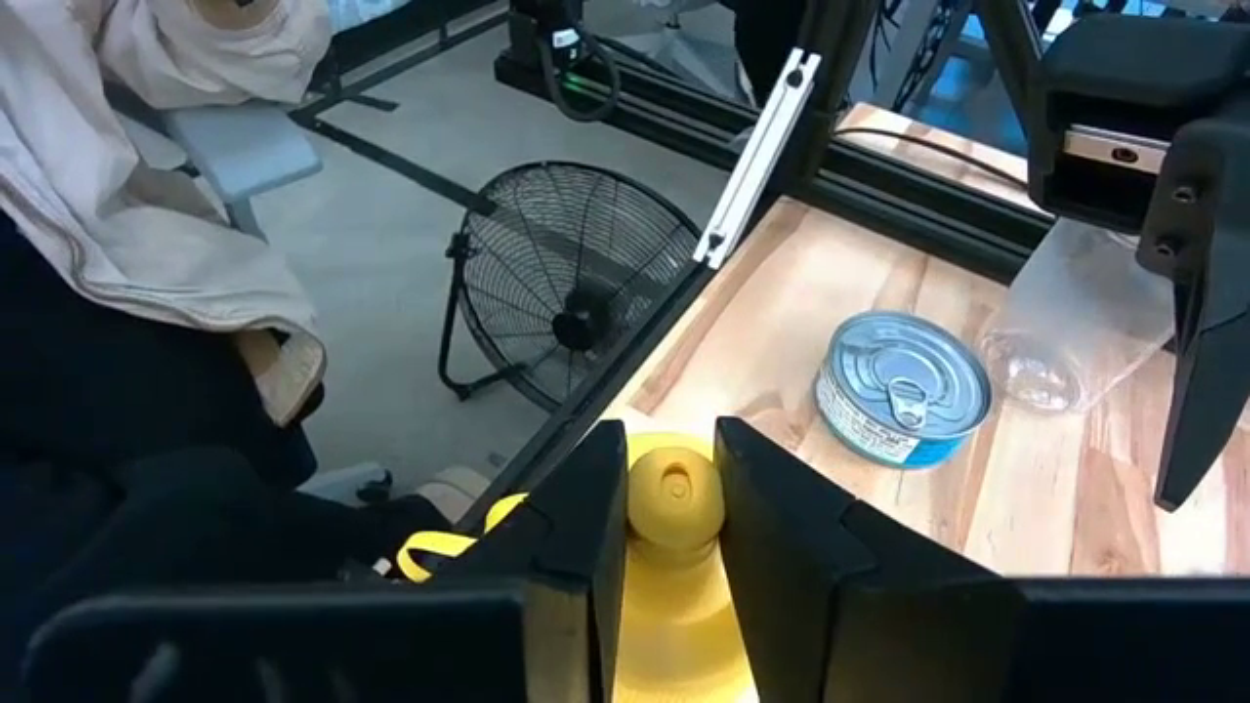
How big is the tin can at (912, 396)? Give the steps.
Actual size ≈ 7.9 cm
Edge pixels: (829, 355), (975, 428)
Apparent size = √((975 − 829)² + (428 − 355)²) = 163 px
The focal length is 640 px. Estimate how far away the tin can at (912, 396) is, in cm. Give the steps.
Depth = focal length × actual size / apparent size = 640 × 7.9 / 163 = 31.0 cm
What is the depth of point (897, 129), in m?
0.56
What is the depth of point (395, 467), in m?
1.23
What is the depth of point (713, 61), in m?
2.17
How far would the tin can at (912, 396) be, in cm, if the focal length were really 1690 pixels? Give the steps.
Depth = focal length × actual size / apparent size = 1690 × 7.9 / 163 = 81.9 cm
